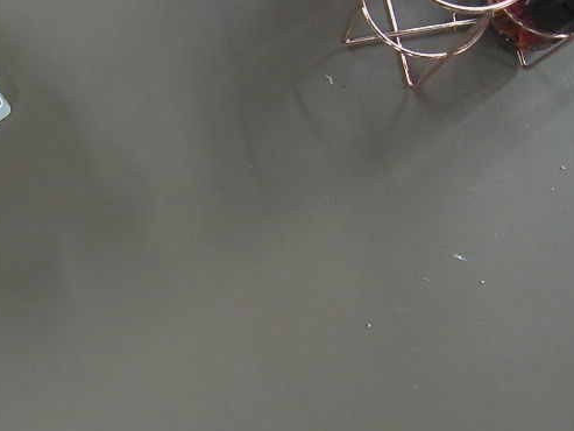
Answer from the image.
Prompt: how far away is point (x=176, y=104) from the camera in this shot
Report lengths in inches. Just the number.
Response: 15.0

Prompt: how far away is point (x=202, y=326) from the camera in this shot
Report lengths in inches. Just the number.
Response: 14.2

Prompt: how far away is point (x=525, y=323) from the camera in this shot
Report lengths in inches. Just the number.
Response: 15.3

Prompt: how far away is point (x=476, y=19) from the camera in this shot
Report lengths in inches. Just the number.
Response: 16.2

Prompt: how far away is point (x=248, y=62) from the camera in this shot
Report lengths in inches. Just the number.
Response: 15.4

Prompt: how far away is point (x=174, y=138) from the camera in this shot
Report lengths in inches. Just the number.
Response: 14.8

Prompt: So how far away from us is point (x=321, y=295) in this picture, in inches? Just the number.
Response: 14.7

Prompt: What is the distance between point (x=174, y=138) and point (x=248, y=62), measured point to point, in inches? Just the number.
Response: 3.1

